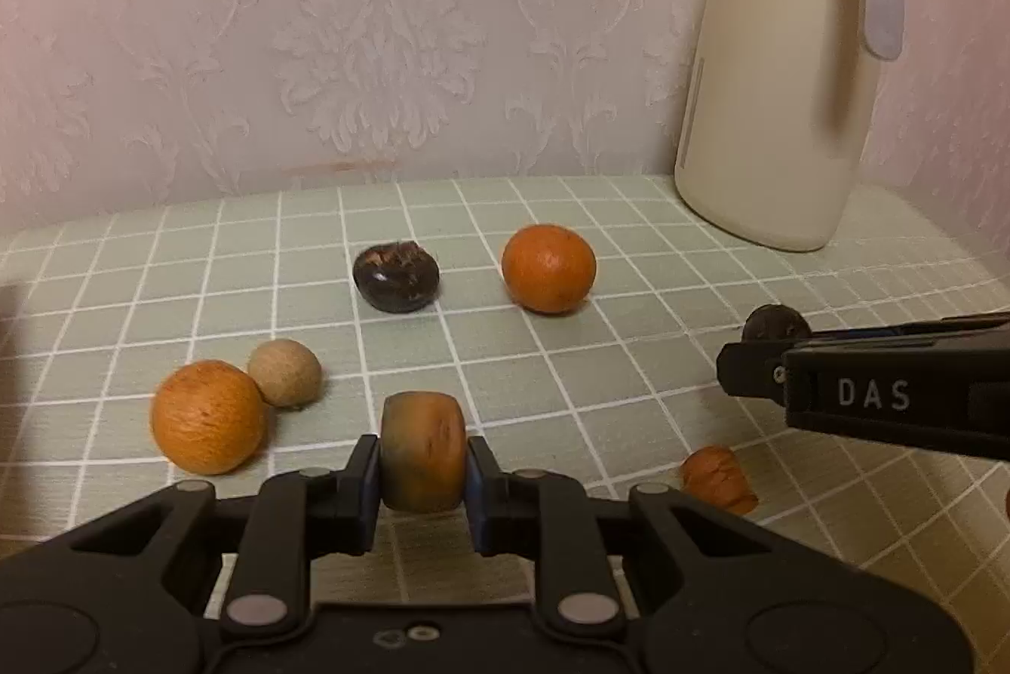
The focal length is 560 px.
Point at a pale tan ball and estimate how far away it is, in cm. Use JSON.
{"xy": [286, 383], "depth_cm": 19.4}
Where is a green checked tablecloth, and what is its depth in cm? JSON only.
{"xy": [590, 408], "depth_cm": 21.2}
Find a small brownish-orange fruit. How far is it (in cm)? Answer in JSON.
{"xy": [422, 461], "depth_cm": 13.5}
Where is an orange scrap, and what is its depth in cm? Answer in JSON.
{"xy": [719, 478], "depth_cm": 16.2}
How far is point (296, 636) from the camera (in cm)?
5.6
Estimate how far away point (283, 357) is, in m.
0.196
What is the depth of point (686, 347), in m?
0.241
